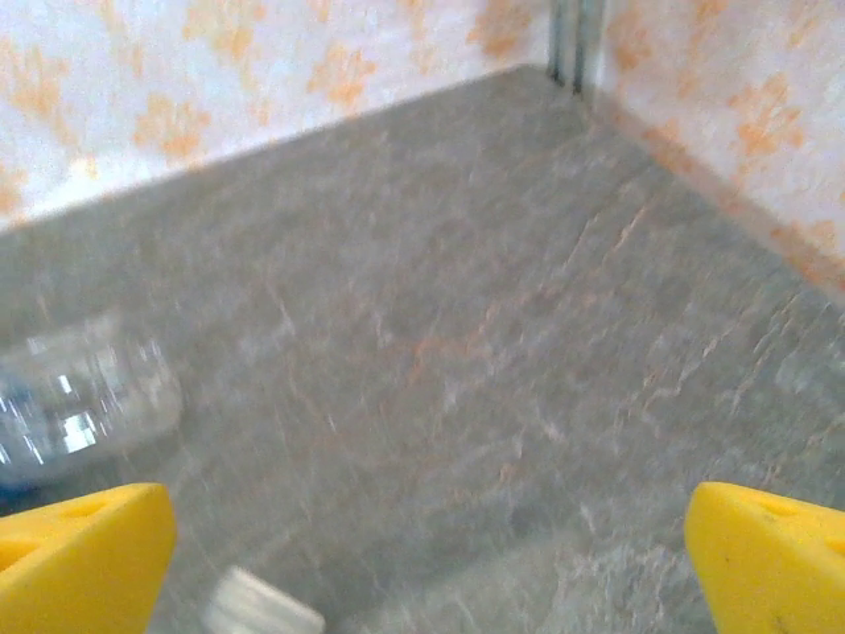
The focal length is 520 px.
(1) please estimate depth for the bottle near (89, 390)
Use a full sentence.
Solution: Along the camera's viewing axis, the bottle near (89, 390) is 227 mm out.
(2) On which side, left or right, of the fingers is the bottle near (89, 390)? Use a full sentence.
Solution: To bring the tool in line with the bottle near (89, 390), nudge it left.
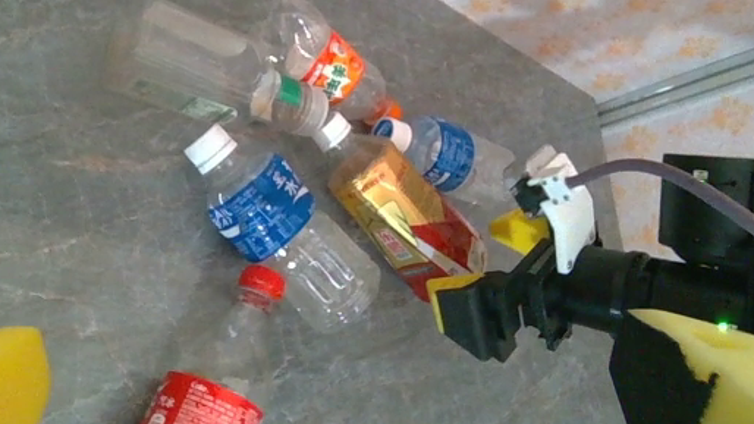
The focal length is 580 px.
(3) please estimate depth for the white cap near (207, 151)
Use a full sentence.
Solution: Along the camera's viewing axis, the white cap near (207, 151) is 378 mm out.
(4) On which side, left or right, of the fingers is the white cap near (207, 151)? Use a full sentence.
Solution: To bring the tool in line with the white cap near (207, 151), nudge it left.
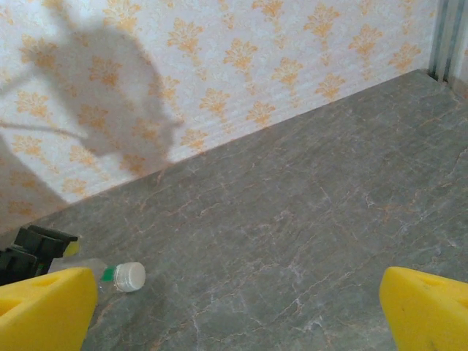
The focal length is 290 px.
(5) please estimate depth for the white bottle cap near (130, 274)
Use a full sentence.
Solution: Along the camera's viewing axis, the white bottle cap near (130, 274) is 405 mm out.
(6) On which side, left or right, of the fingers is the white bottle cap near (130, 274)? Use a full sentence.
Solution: To bring the tool in line with the white bottle cap near (130, 274), nudge it left.
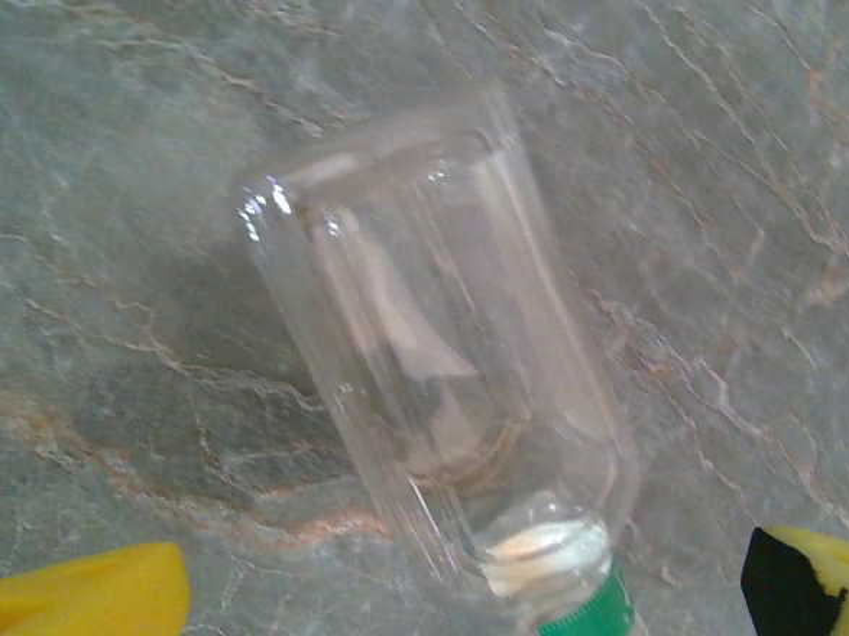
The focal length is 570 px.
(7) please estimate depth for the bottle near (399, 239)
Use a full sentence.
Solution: Along the camera's viewing axis, the bottle near (399, 239) is 157 mm out.
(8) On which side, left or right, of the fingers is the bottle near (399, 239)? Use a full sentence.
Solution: To bring the tool in line with the bottle near (399, 239), nudge it left.
